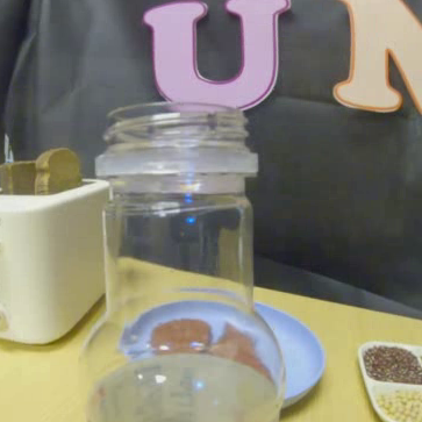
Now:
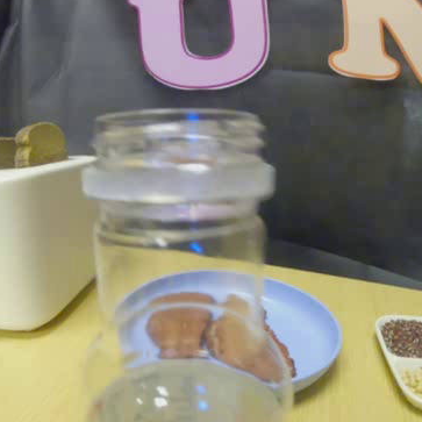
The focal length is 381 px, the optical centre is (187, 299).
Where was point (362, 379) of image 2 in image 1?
[341, 400]
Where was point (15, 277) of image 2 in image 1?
[33, 295]
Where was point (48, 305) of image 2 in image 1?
[62, 320]
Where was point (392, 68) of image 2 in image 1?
[394, 99]
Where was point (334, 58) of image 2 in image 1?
[339, 89]
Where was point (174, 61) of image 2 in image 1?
[186, 83]
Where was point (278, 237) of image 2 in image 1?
[276, 260]
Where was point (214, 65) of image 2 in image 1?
[224, 90]
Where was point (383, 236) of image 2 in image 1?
[375, 262]
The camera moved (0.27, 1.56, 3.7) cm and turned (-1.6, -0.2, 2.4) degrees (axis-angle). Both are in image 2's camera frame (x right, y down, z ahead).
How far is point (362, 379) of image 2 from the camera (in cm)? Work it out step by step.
Same point in image 1: (341, 400)
Lens distortion: too large to triangulate
Depth ≈ 27.4 cm
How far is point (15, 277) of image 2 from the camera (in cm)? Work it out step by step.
Same point in image 1: (33, 295)
Lens distortion: too large to triangulate
Depth ≈ 30.4 cm
